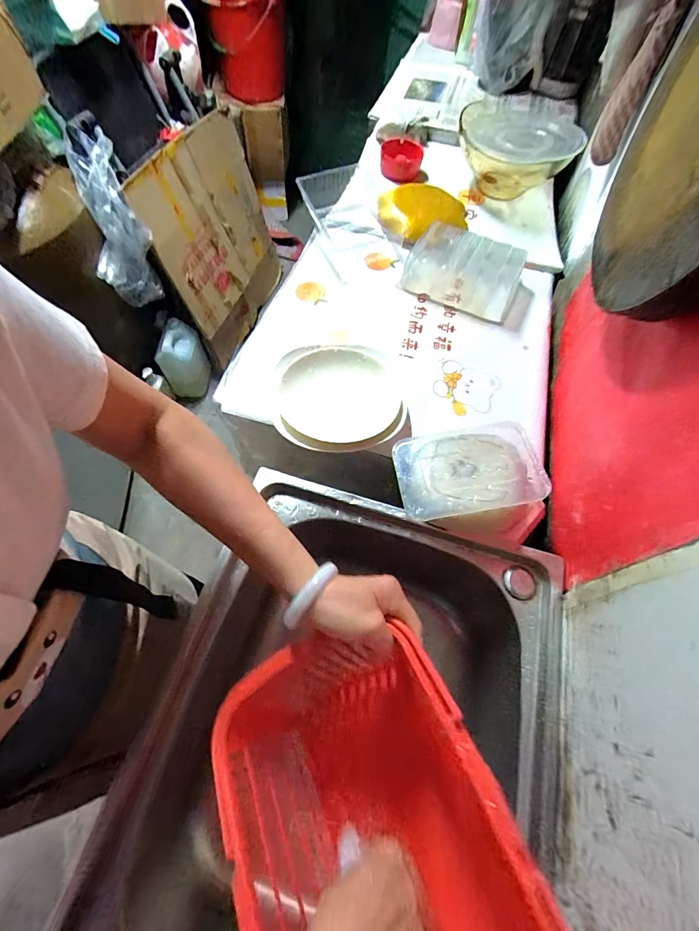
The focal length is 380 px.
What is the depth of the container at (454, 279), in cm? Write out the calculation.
Edge pixels: (409, 252), (516, 292)
True size ≈ 21.6 cm
Apparent size = √((516 - 409)² + (292 - 252)²) = 114 px
Depth = focal length · true size / apparent size = 380 · 21.6 / 114 = 72.0 cm
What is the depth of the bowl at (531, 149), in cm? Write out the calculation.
Edge pixels: (459, 141), (587, 141)
True size ≈ 27.9 cm
Apparent size = 587 - 459 = 128 px
Depth = focal length · true size / apparent size = 380 · 27.9 / 128 = 82.8 cm
